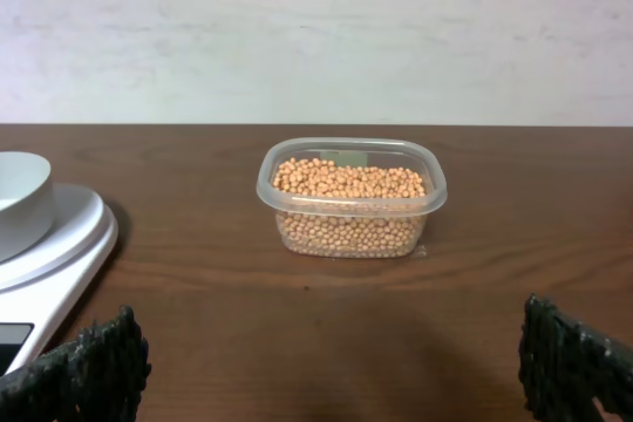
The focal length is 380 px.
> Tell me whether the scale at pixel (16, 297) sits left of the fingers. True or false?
True
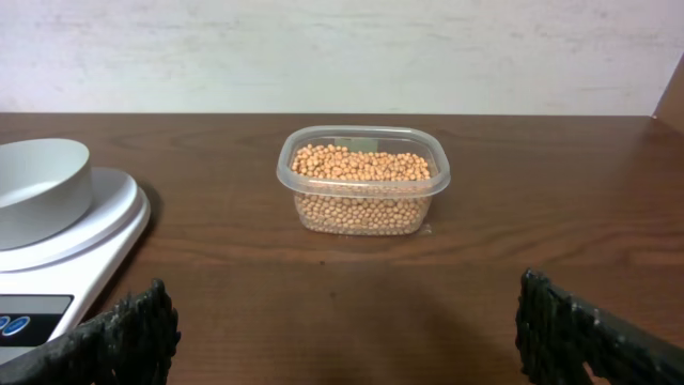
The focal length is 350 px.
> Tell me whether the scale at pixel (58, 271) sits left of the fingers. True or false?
True
